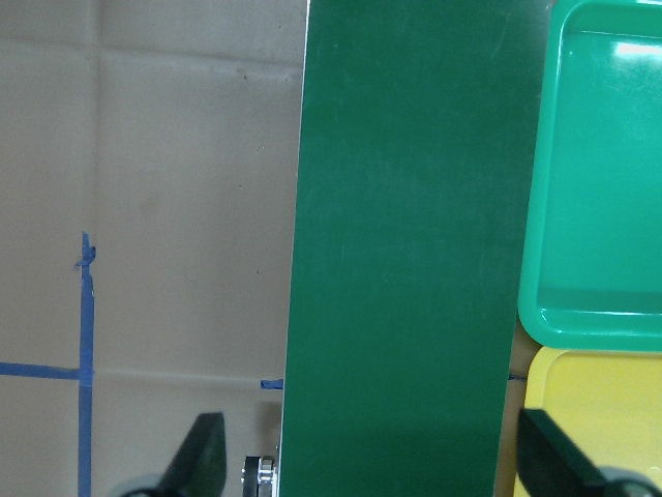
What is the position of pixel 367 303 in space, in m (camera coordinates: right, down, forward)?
(0.020, 0.038, 0.310)

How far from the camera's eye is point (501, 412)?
324 millimetres

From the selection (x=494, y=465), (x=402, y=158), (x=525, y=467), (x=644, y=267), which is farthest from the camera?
(x=644, y=267)

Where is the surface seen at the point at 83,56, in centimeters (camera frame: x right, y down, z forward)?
(-18.8, -14.0, 35.2)

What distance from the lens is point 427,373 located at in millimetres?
318

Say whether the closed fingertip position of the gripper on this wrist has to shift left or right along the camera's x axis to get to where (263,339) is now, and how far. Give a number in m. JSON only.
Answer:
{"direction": "left", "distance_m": 0.070}

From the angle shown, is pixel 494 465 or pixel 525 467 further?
pixel 494 465

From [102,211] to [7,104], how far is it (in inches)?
4.09

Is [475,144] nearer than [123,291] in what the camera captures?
Yes

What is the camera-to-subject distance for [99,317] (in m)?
0.375

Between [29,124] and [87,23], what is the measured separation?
0.087 metres

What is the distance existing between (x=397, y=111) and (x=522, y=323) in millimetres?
189

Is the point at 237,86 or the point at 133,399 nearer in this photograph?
the point at 237,86

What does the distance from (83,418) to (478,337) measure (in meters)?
0.316

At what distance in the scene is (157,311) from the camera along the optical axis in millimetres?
377

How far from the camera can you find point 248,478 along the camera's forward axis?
351mm

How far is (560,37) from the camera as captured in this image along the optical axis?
33.7cm

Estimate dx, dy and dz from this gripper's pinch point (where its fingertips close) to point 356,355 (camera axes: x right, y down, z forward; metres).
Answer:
(0.002, 0.012, 0.154)

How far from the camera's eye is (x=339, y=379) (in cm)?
31.5

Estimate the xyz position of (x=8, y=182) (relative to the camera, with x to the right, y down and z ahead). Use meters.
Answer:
(-0.249, -0.047, 0.360)

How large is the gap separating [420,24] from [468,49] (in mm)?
33

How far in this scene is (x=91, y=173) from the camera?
1.188ft

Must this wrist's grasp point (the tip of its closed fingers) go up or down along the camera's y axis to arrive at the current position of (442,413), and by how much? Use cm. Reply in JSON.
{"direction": "down", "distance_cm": 5.3}

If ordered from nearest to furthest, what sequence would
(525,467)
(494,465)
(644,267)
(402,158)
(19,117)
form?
1. (525,467)
2. (402,158)
3. (494,465)
4. (19,117)
5. (644,267)

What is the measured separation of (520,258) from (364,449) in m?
0.164

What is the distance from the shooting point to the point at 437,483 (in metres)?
0.328

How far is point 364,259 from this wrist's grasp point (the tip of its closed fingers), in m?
0.155
